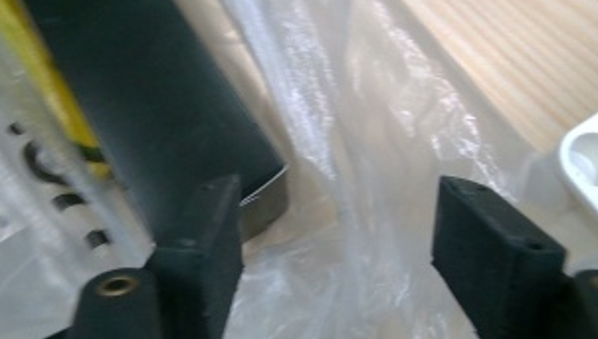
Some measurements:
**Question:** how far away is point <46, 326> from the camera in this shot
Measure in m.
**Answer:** About 0.172m.

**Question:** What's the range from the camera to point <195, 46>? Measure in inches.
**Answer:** 6.3in.

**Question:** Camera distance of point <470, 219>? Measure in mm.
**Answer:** The depth is 84mm.

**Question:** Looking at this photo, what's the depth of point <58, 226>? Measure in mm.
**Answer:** Roughly 180mm from the viewpoint.

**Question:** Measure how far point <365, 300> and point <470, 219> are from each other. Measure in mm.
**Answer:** 103mm or so.

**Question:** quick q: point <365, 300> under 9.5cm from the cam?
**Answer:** No.

